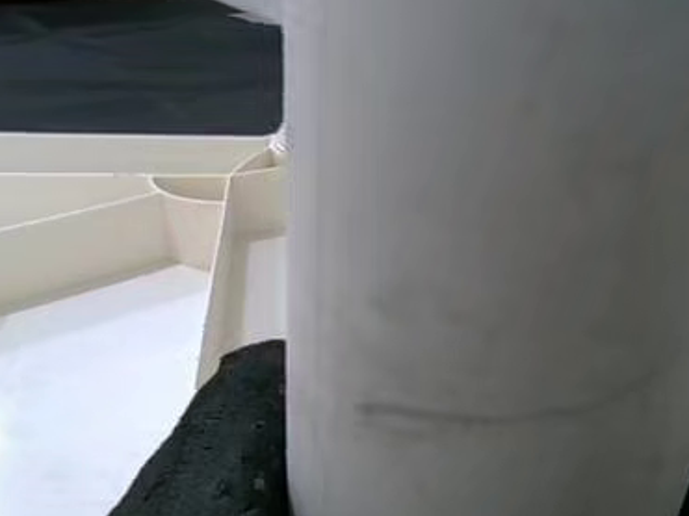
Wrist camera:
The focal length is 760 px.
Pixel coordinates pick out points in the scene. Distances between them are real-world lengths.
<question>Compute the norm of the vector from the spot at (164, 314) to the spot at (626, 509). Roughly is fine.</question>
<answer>approximately 11 inches</answer>
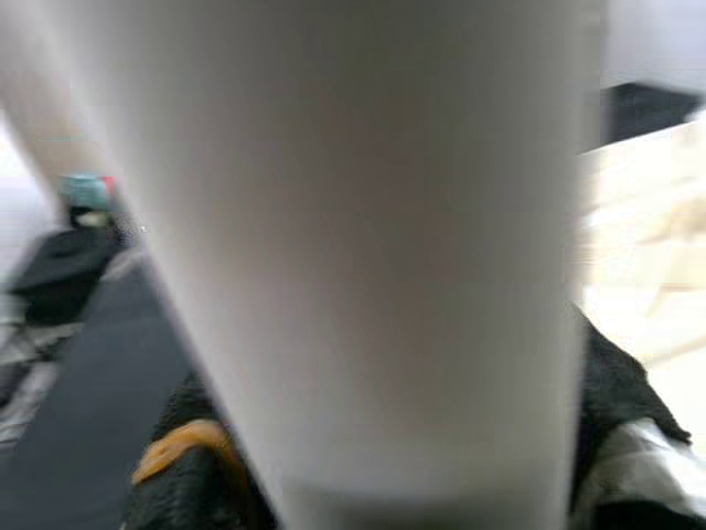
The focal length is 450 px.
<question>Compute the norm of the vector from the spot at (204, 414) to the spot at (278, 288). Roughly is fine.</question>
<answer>approximately 1 inch</answer>
